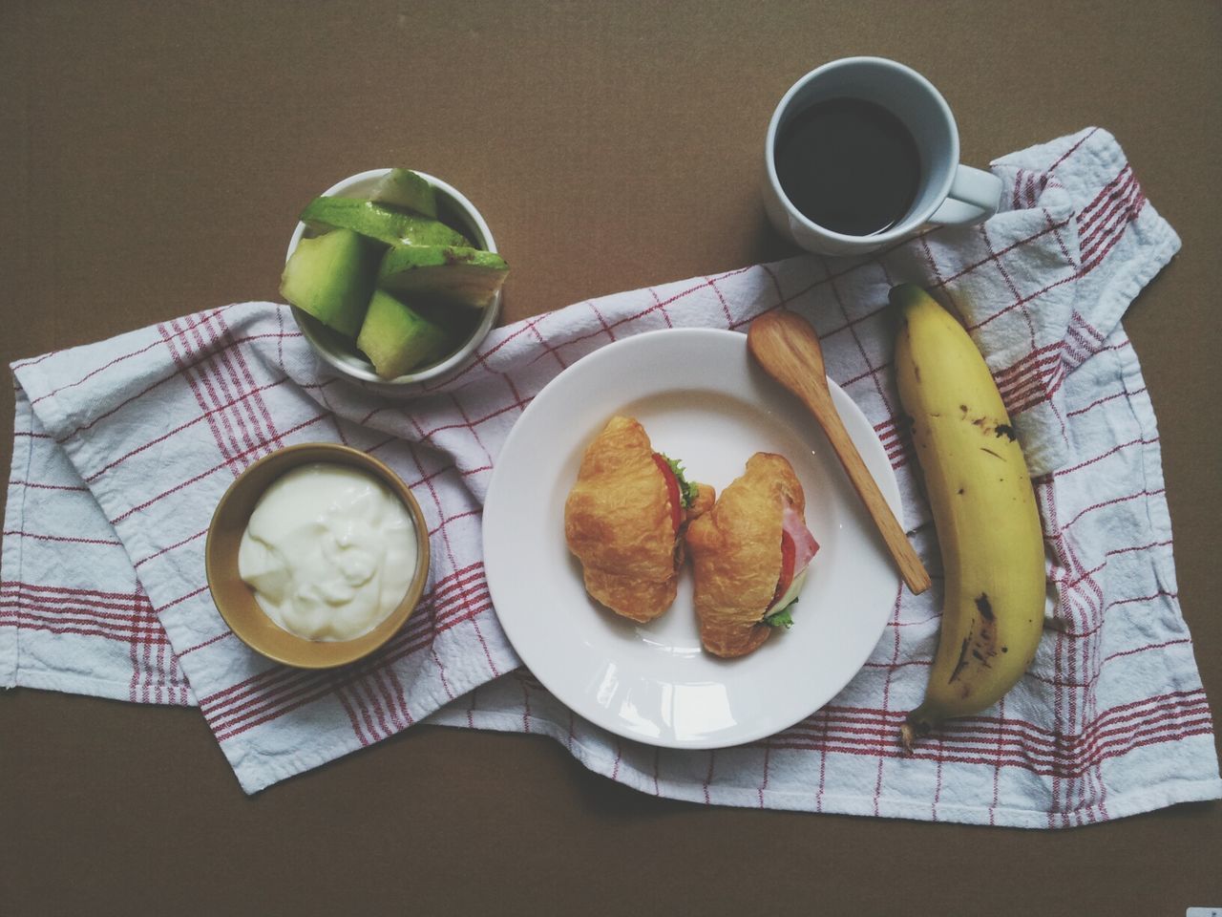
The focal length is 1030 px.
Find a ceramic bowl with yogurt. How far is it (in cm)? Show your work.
Pixel: (317, 555)
Edges: (265, 655), (366, 455)
Size in pixels = √((366 − 265)² + (655 − 455)²) = 224 px
Actual size ≈ 10.0 cm
Distance = focal length × actual size ÷ size in pixels = 1030 × 10.0 ÷ 224 = 46.0 cm
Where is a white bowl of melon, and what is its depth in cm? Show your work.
Pixel: (392, 276)
Edges: (297, 227), (495, 323)
Size in pixels = √((495 − 297)² + (323 − 227)²) = 220 px
Actual size ≈ 9.5 cm
Distance = focal length × actual size ÷ size in pixels = 1030 × 9.5 ÷ 220 = 44.5 cm
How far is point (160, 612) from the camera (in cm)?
50.0
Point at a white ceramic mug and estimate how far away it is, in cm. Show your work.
Pixel: (928, 134)
Edges: (771, 121), (999, 190)
Size in pixels = √((999 − 771)² + (190 − 121)²) = 238 px
Actual size ≈ 10.2 cm
Distance = focal length × actual size ÷ size in pixels = 1030 × 10.2 ÷ 238 = 44.1 cm
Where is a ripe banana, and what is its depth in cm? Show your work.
Pixel: (968, 515)
Edges: (924, 291), (990, 706)
Size in pixels = √((990 − 924)² + (706 − 291)²) = 420 px
Actual size ≈ 19.1 cm
Distance = focal length × actual size ÷ size in pixels = 1030 × 19.1 ÷ 420 = 46.8 cm
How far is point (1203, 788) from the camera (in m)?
0.504
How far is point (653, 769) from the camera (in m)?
0.503
